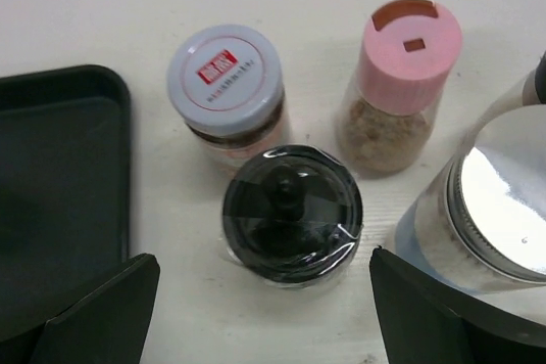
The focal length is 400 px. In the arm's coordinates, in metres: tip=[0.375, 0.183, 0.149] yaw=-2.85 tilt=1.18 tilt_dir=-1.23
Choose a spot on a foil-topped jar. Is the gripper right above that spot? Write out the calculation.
Foil-topped jar: pixel (293, 206)
Where the gripper would land: (270, 269)
Error right in the picture: about 0.013 m
Error up in the picture: about 0.018 m
Picture right, in the arm's axes = (cos(yaw), sin(yaw)) = (cos(-2.85), sin(-2.85)) = (-0.958, -0.287)
Picture up, in the arm's axes = (-sin(yaw), cos(yaw)) = (0.287, -0.958)
Move = error right * picture right + error up * picture up = 0.013 * (-0.958, -0.287) + 0.018 * (0.287, -0.958) = (-0.007, -0.021) m
Goal = tip + move = (0.375, 0.183) + (-0.007, -0.021) = (0.368, 0.162) m
Distance to move = sqrt((-0.007)^2 + (-0.021)^2) = 0.022 m
Lined up (within 0.02 m)? 0.022 >= 0.02, so no
